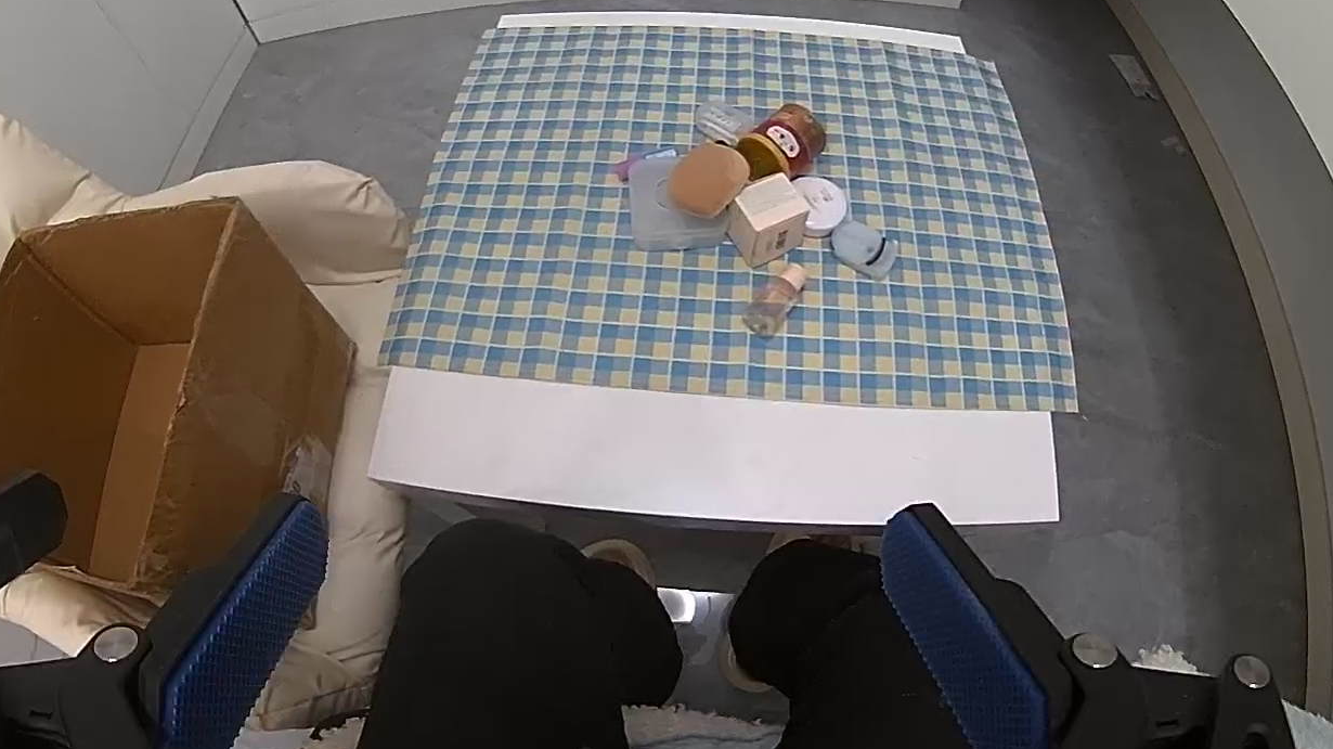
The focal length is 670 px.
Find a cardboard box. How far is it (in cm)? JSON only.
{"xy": [768, 217], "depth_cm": 52.1}
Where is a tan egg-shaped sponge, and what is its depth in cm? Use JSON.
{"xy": [708, 178], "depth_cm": 53.7}
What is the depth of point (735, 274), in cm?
54.4
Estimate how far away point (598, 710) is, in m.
0.36
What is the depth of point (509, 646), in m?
0.37
